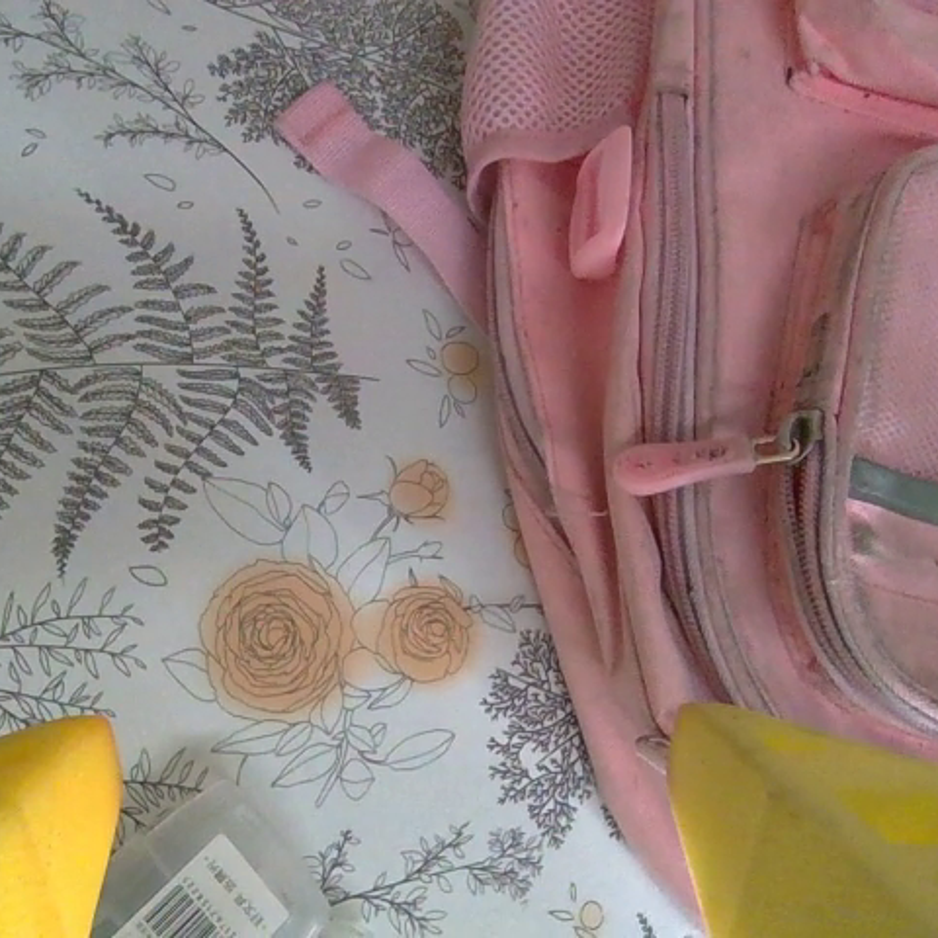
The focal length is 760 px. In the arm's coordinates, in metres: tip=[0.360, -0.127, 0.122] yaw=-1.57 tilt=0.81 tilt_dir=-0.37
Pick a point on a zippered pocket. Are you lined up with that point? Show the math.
Zippered pocket: pixel (888, 499)
Spot straight below the gripper: (240, 723)
Gap right in the image ≈ 0.126 m
Gap up in the image ≈ 0.047 m
Image right, in the arm's axes = (cos(yaw), sin(yaw)) = (cos(-1.57), sin(-1.57)) = (0.001, -1.000)
Image up, in the arm's axes = (-sin(yaw), cos(yaw)) = (1.000, 0.001)
Move = gap right × image right + gap up × image up = 0.126 × (0.001, -1.000) + 0.047 × (1.000, 0.001) = (0.047, -0.126) m
Target = tip + move = (0.360, -0.127) + (0.047, -0.126) = (0.407, -0.253) m
Length of the move = √(0.047² + (-0.126)²) = 0.134 m
Lined up (within 0.02 m)? 0.134 ≥ 0.02, so no
